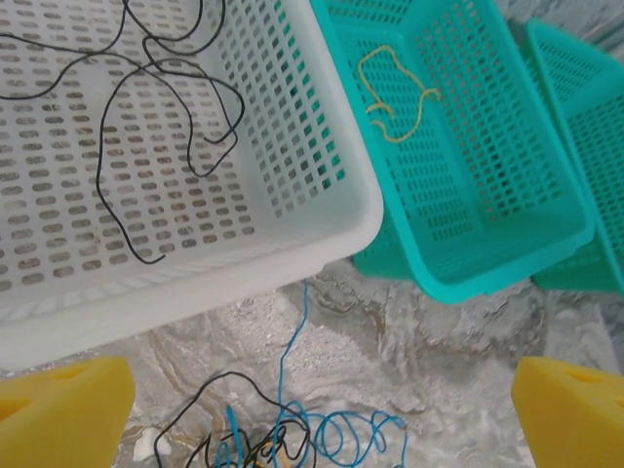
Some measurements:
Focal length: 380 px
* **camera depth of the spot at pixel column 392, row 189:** 10.0 inches
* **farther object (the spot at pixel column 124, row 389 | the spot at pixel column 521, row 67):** the spot at pixel column 521, row 67
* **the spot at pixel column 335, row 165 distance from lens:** 10.3 inches
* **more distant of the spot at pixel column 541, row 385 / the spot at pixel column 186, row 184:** the spot at pixel column 186, row 184
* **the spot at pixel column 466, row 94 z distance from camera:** 17.6 inches
